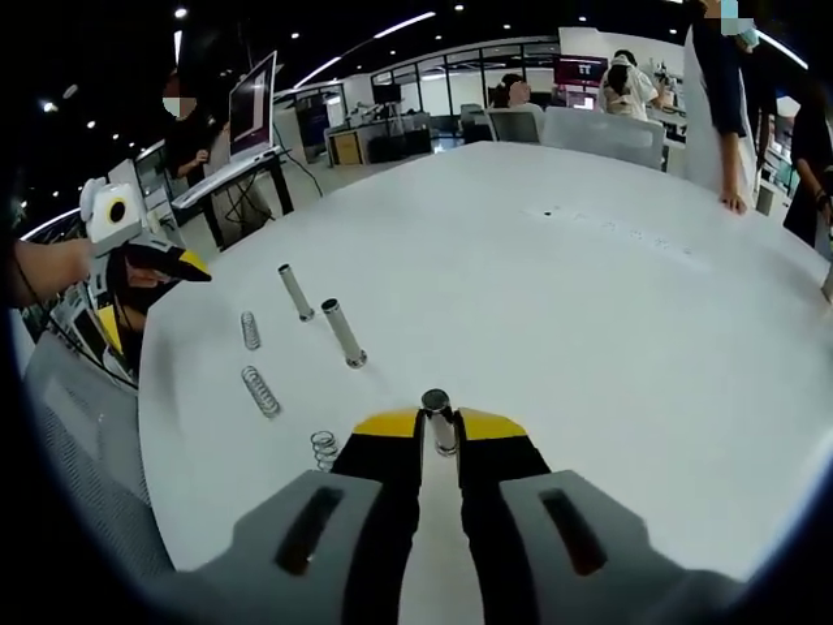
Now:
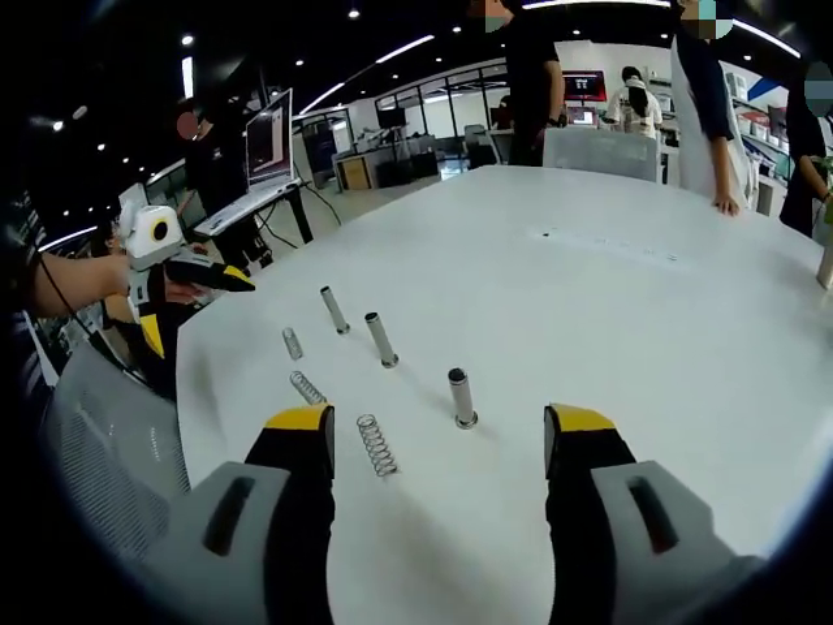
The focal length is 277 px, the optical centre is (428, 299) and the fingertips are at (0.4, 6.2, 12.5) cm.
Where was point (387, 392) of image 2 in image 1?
[349, 398]
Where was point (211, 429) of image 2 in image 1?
[171, 424]
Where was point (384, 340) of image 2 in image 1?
[346, 332]
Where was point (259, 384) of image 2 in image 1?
[214, 378]
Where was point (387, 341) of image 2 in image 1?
[350, 334]
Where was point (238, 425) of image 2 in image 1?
[193, 422]
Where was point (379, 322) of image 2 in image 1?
[339, 311]
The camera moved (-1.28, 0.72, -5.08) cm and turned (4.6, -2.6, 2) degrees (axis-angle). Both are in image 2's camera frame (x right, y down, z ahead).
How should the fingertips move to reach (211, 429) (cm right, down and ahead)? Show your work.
Match in image 1: (171, 424)
Lens distortion: too large to triangulate
Depth ≈ 20.8 cm
Right of the camera ≈ -24.0 cm
Down from the camera ≈ 14.3 cm
From the fingertips = (right, down, depth) - fingertips = (-24.0, 14.3, 20.8) - (0.4, 6.2, 12.5) = (-24.4, 8.1, 8.3) cm
Between the fingers? no
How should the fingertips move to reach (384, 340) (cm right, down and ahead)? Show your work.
Match in image 1: (346, 332)
Lens distortion: too large to triangulate
Depth ≈ 25.2 cm
Right of the camera = (x - centre x) * depth / focal length = (384 - 428) * 25.2 / 277 = -4.0 cm
Down from the camera = (y - centre y) * depth / focal length = (340 - 299) * 25.2 / 277 = 3.7 cm
From the fingertips = (right, down, depth) - fingertips = (-4.0, 3.7, 25.2) - (0.4, 6.2, 12.5) = (-4.4, -2.5, 12.7) cm
Between the fingers? no
